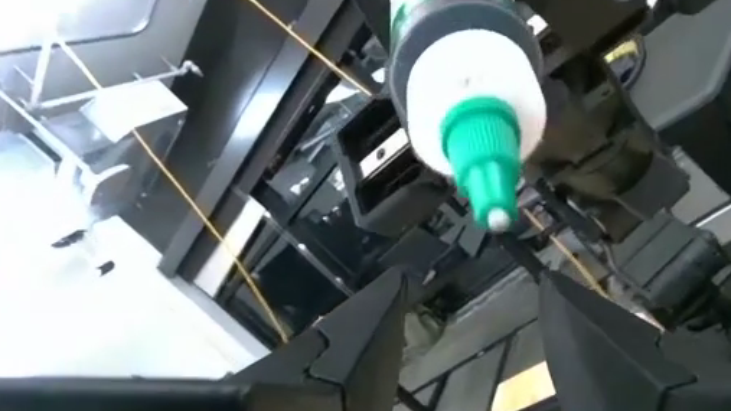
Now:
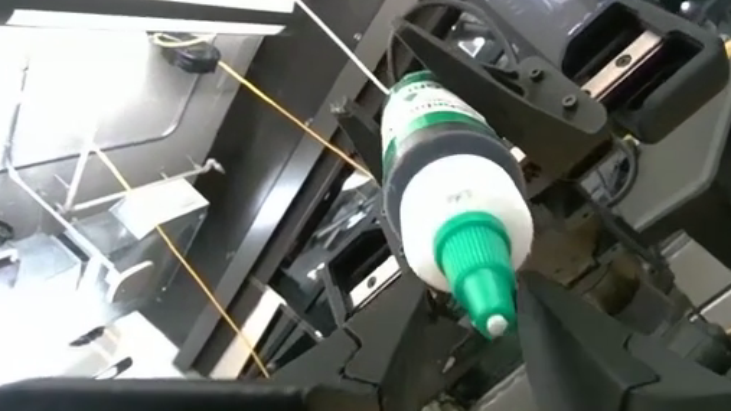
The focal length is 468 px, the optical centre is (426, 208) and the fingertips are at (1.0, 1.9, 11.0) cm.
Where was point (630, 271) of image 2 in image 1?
[644, 146]
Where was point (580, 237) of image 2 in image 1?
[597, 115]
